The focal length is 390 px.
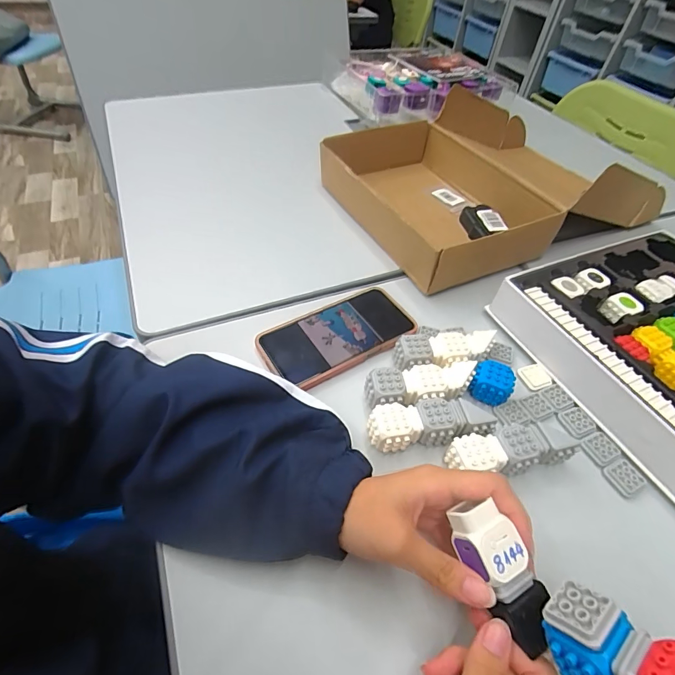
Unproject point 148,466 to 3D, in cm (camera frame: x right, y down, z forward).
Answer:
(-13.9, 9.5, 28.5)

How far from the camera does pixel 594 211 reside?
1.695 ft

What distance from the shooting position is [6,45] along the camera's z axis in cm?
168.2

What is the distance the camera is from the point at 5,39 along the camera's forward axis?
66.34 inches

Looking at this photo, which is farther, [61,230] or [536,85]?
[536,85]

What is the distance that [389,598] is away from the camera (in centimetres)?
27.8

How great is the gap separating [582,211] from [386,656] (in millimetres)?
534

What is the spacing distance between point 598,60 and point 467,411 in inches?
80.99

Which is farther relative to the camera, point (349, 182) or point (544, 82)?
point (544, 82)

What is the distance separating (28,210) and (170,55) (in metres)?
0.918

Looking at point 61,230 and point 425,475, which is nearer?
point 425,475

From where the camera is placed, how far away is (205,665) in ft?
0.823

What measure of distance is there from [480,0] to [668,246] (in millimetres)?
2376

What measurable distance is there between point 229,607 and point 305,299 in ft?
1.008

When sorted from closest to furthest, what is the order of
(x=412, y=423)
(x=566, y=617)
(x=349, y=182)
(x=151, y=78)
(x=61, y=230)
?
1. (x=566, y=617)
2. (x=412, y=423)
3. (x=349, y=182)
4. (x=151, y=78)
5. (x=61, y=230)

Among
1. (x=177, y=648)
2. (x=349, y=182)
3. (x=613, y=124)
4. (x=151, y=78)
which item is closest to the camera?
(x=177, y=648)

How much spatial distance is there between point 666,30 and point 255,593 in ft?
7.155

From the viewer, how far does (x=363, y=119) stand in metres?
0.818

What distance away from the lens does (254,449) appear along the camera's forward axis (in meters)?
0.282

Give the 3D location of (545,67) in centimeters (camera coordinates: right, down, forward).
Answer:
(98.8, -128.6, 184.5)

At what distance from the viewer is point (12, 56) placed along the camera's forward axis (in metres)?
1.681

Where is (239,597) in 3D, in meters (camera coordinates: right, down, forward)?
(-0.069, 0.183, 0.273)

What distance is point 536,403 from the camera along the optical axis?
38.5 centimetres
